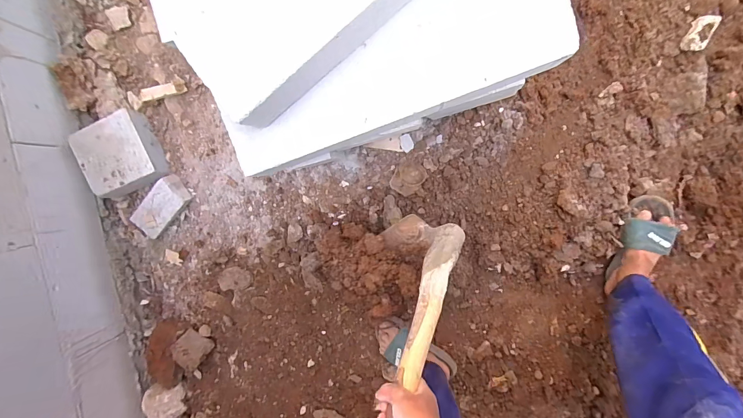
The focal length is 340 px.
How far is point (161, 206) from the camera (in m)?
1.04
